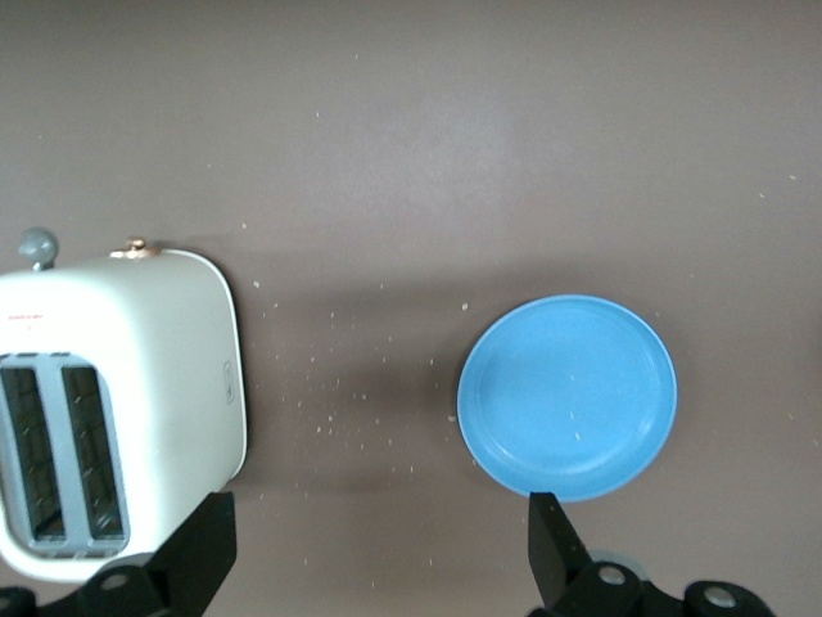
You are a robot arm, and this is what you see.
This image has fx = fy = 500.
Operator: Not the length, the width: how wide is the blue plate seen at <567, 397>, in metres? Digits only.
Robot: 0.198
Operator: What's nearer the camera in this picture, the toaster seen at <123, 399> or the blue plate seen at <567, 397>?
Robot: toaster
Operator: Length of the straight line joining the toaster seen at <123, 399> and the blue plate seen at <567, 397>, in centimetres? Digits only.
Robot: 36.6
